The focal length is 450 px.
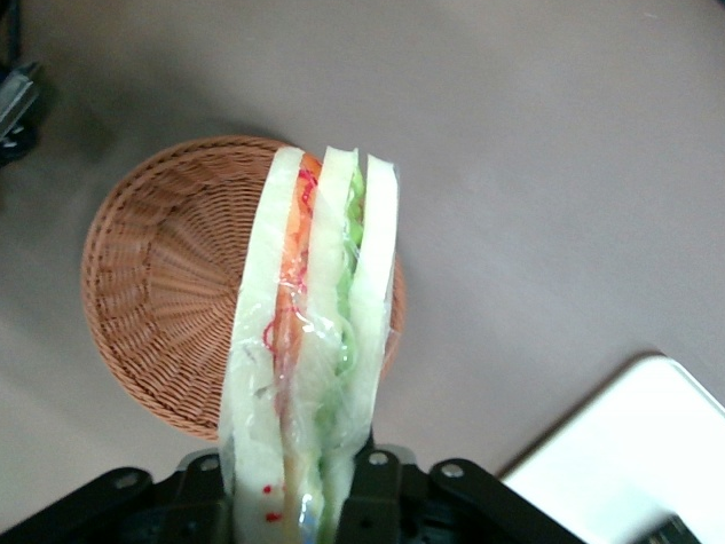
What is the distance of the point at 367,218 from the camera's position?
0.15 meters

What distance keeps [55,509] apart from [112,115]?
0.41 meters

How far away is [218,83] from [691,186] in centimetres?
46.0

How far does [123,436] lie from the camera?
497 millimetres

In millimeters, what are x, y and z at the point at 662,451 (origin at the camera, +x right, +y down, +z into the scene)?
(338, 203, 493)

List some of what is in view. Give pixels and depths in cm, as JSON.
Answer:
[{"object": "tray", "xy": [637, 454], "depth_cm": 49.4}, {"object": "sandwich", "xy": [315, 340], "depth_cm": 13.1}, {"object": "emptied basket", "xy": [167, 307], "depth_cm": 44.8}]

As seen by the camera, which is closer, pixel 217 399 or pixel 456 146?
pixel 456 146

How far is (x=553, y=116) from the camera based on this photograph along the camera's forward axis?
41.3cm

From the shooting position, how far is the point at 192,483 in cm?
10.4

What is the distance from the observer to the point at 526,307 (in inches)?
17.96

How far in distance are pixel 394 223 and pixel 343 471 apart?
0.257 ft

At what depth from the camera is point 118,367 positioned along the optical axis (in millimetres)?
418

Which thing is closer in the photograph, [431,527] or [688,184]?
[431,527]

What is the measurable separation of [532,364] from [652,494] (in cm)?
22.4

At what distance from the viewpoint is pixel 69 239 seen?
0.45 meters

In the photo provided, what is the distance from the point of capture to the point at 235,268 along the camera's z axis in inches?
17.18

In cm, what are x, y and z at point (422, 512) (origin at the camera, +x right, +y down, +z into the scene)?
(1.4, 5.7, 10.4)

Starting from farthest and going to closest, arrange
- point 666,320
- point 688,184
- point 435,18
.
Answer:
point 666,320 → point 688,184 → point 435,18
